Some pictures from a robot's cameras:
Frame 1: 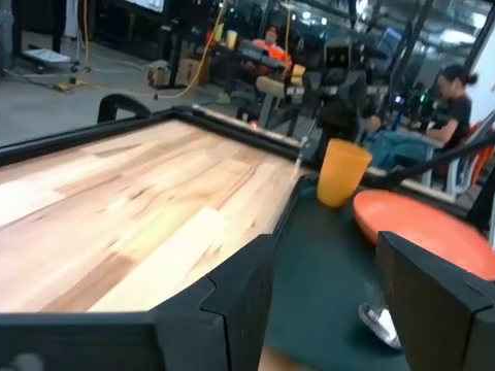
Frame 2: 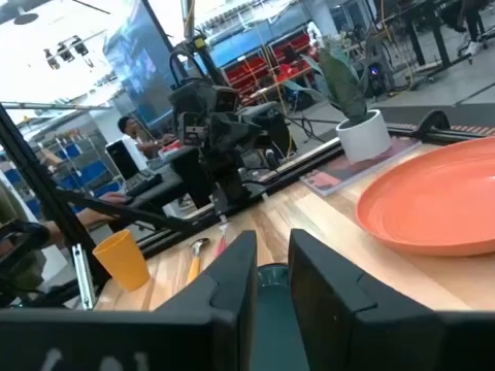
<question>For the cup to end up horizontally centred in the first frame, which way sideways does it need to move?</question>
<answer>Left.</answer>
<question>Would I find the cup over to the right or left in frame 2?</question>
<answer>Left.</answer>
